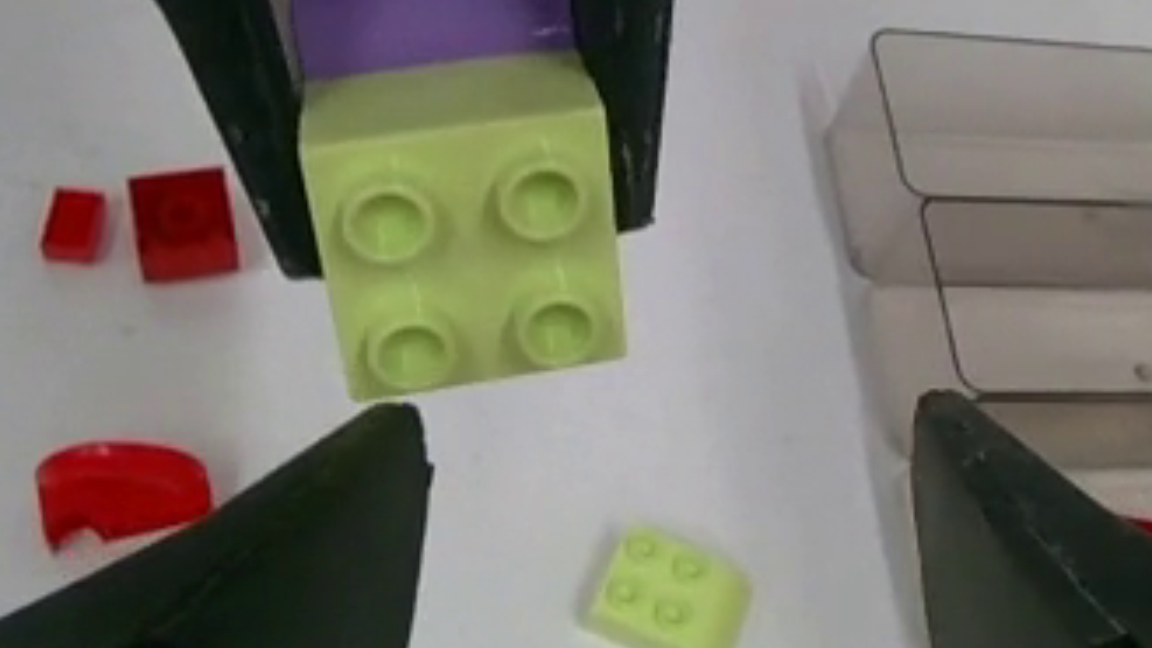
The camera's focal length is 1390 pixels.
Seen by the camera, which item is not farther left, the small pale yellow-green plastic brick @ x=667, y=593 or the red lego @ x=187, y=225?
the small pale yellow-green plastic brick

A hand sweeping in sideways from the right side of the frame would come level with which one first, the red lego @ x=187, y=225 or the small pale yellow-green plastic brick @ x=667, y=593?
the small pale yellow-green plastic brick

